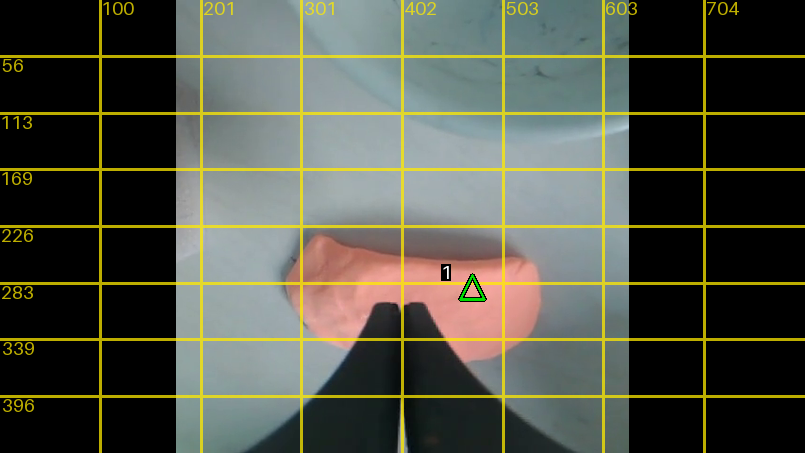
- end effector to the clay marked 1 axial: 36 mm
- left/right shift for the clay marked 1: right: 24 mm
